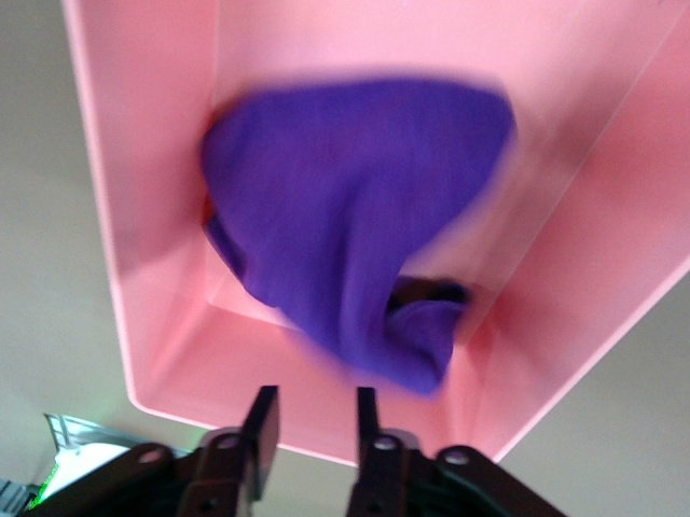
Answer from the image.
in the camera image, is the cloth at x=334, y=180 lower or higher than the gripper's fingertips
higher
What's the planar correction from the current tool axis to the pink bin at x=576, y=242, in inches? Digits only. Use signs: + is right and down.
5.4, -2.4
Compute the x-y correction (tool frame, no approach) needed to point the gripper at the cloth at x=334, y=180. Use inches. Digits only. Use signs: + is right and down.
0.2, -3.8
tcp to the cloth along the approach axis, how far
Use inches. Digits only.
3.6
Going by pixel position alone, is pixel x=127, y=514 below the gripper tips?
yes
